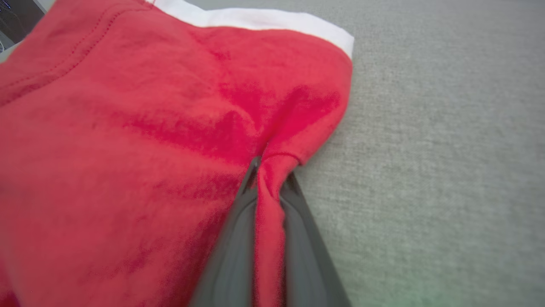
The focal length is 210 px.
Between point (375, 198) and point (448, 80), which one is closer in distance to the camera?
point (375, 198)

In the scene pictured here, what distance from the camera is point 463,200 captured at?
7.8 cm

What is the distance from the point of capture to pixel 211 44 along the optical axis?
131 millimetres

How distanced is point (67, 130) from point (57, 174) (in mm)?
24

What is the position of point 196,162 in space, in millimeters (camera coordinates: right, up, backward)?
(-35, 3, -96)

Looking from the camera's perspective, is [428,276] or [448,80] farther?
[448,80]

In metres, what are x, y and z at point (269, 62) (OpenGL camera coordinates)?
(-0.001, 0.058, -0.113)

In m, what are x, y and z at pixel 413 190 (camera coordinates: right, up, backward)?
(0.057, -0.009, -0.083)

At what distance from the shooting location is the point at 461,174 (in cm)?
8.3

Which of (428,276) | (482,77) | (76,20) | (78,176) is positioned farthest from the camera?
(76,20)

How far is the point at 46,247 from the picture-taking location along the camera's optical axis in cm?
7.4

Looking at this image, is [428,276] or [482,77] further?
[482,77]

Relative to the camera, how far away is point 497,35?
0.421ft

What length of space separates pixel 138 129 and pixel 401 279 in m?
0.13

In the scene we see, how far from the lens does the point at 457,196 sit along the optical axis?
7.9 cm

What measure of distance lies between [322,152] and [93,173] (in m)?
0.10

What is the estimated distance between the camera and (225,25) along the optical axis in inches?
5.25

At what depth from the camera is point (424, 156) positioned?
0.09m

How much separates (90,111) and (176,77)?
0.05m

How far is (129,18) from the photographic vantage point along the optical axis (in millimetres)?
133

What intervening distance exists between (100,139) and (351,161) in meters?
0.12

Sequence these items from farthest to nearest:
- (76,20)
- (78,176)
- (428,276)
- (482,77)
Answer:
(76,20) → (482,77) → (78,176) → (428,276)
